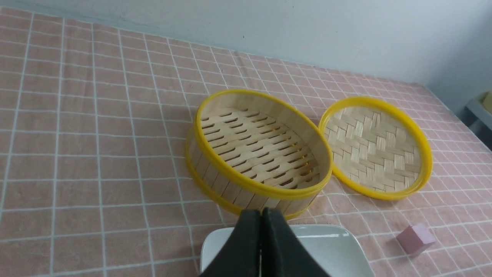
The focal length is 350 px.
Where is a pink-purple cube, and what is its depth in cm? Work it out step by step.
Pixel: (416, 239)
Endpoints: (403, 248), (428, 229)
Apparent size = √((428 - 403)² + (248 - 229)²) = 31 px
Real size ≈ 4.9 cm
Distance = focal length × real size / apparent size = 350 × 4.9 / 31 = 55.3 cm
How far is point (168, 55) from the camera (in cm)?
69.2
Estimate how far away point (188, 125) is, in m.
0.565
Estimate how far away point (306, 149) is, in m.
0.578
